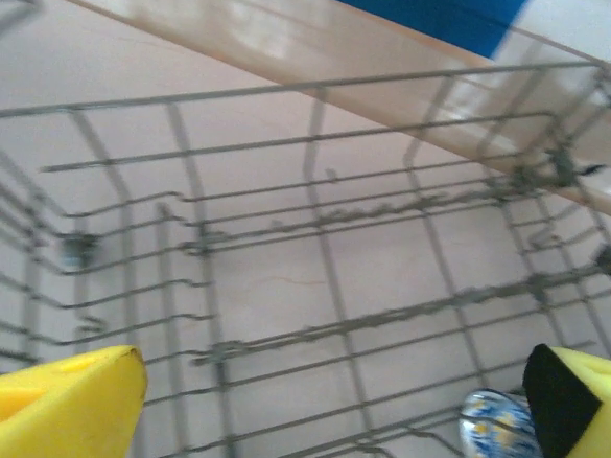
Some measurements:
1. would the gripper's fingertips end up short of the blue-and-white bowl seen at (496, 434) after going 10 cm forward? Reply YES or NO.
YES
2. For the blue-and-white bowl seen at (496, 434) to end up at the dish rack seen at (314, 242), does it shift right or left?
left
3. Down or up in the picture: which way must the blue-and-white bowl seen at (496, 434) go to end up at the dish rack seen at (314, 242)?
up
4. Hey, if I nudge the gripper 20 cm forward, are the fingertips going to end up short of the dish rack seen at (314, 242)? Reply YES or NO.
YES
